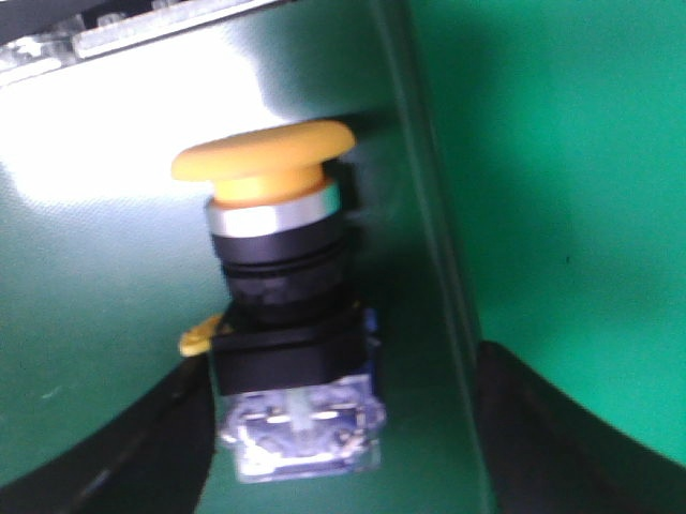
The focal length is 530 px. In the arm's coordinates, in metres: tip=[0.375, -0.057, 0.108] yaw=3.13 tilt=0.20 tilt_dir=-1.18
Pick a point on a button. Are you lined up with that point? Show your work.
Button: pixel (279, 312)
Going straight down, the gripper lands at: (353, 387)
Error right in the image ~ -0.015 m
Error up in the image ~ 0.018 m
Image right, in the arm's axes = (cos(yaw), sin(yaw)) = (cos(3.13), sin(3.13)) = (-1.000, 0.012)
Image up, in the arm's axes = (-sin(yaw), cos(yaw)) = (-0.012, -1.000)
Move = error right * image right + error up * image up = -0.015 * (-1.000, 0.012) + 0.018 * (-0.012, -1.000) = (0.015, -0.018) m
New position = tip + move = (0.375, -0.057) + (0.015, -0.018) = (0.390, -0.075) m
Distance to move = sqrt(0.015**2 + (-0.018)**2) = 0.023 m
Lined up (within 0.02 m)? 0.023 >= 0.02, so no
